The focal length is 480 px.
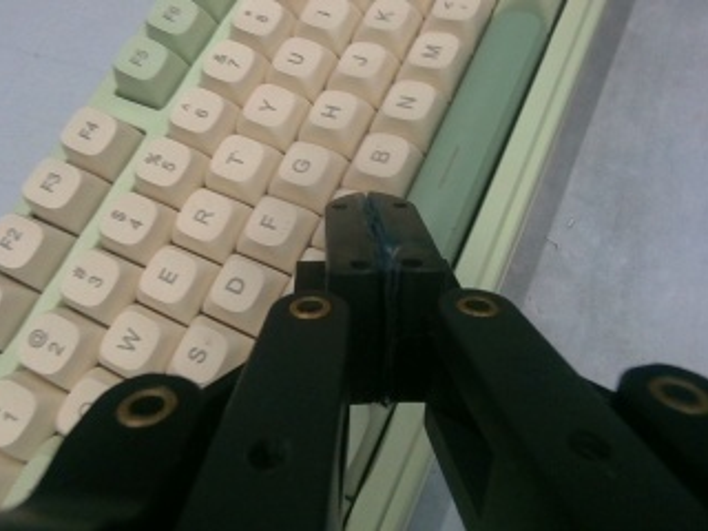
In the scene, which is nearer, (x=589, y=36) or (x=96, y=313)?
(x=96, y=313)

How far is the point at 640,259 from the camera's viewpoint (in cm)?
13.7

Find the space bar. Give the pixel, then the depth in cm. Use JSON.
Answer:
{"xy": [474, 122], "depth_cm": 12.9}

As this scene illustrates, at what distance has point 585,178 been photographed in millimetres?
148

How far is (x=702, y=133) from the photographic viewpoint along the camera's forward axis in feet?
0.484

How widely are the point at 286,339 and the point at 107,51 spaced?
202 mm

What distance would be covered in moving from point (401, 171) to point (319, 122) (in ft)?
0.093

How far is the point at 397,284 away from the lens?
8.4cm

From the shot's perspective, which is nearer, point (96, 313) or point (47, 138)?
point (96, 313)

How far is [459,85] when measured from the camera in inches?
5.56

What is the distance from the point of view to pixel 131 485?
49 millimetres

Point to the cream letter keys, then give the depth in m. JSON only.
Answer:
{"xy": [237, 162], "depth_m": 0.134}

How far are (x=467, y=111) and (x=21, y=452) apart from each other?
0.468 feet

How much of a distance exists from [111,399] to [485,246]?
0.093m

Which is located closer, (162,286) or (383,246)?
(383,246)

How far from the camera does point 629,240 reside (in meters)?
0.139

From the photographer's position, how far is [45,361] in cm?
11.8

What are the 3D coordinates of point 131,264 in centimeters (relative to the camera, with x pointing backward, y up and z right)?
(-12.9, 0.0, -6.1)

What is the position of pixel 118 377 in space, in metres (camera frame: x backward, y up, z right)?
(-0.119, -0.028, -0.059)
